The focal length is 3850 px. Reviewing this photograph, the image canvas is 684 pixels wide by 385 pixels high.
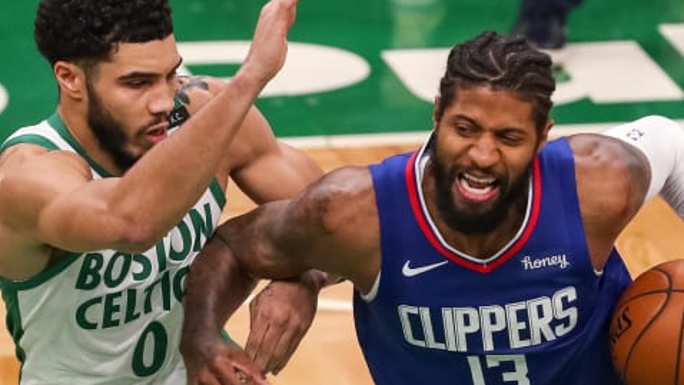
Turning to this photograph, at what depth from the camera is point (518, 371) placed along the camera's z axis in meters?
9.79

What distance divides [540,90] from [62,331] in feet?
4.90

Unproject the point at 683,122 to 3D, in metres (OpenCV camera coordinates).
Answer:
(1.56, -0.32, 17.57)

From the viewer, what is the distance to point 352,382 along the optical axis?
1349cm

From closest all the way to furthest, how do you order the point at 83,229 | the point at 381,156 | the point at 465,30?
the point at 83,229
the point at 381,156
the point at 465,30

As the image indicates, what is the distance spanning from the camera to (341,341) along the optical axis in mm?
14028

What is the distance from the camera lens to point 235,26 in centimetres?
1990

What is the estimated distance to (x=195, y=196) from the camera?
28.6ft

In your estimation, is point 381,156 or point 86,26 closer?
point 86,26

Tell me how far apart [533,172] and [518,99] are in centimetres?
58

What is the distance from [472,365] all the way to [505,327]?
17 cm

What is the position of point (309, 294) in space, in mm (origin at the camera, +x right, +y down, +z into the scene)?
(-81, 256, 9695)

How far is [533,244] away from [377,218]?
394 millimetres

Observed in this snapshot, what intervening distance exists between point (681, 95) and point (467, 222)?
9068mm

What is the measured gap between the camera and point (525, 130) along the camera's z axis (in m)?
9.16

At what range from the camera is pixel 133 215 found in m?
8.63

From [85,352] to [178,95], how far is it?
715mm

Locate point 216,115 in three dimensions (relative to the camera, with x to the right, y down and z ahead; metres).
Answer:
(-0.28, -0.17, 8.57)

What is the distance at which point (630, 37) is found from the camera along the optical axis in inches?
777

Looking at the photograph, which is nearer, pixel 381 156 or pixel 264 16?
pixel 264 16

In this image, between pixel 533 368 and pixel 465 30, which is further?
pixel 465 30

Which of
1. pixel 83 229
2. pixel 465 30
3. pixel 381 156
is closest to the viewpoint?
pixel 83 229

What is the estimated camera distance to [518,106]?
9.10m
